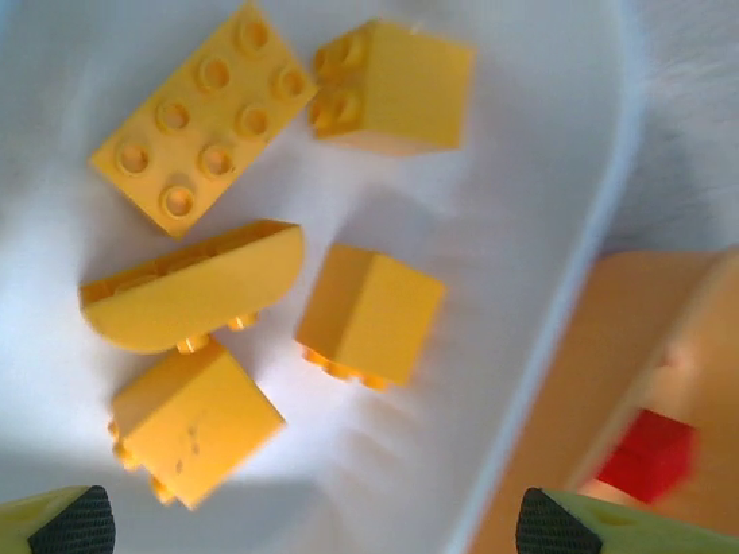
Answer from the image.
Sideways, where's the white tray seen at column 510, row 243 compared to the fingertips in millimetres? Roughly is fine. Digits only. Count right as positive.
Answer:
69
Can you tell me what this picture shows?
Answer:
Five yellow toy building blocks lie in a white container, next to an orange container with a red block in it, with gripper fingertips visible at the bottom corners.
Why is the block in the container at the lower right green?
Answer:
It isn't green; it's red.
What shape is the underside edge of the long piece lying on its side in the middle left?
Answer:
Curved, with rounded corners
